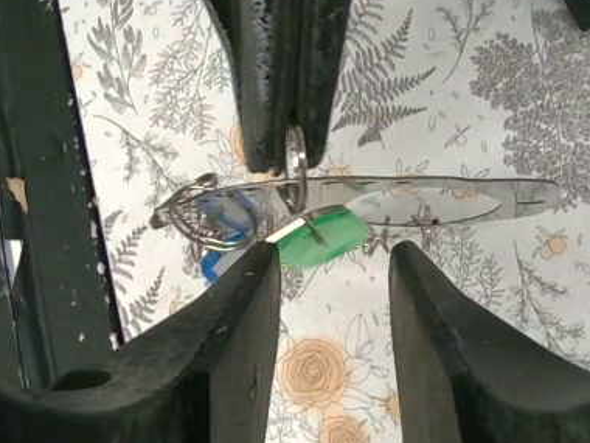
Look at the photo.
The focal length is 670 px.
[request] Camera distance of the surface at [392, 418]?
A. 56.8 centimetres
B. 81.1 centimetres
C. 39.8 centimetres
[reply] C
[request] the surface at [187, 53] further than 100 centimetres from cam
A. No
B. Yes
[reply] A
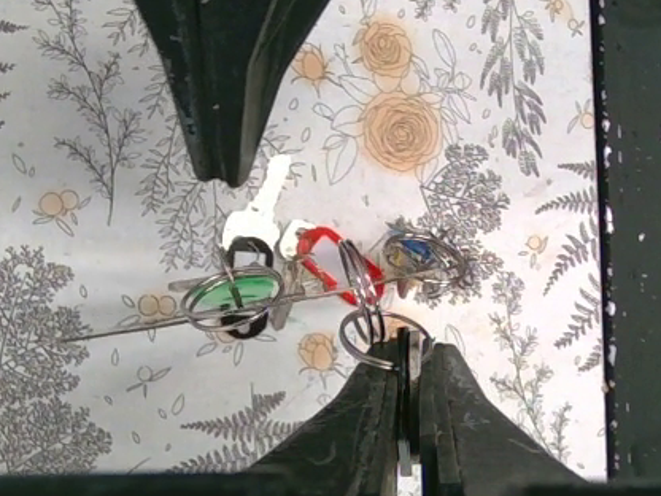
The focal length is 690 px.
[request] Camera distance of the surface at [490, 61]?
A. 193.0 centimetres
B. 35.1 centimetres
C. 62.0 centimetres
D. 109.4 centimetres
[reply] B
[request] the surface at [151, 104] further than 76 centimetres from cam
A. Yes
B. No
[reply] B
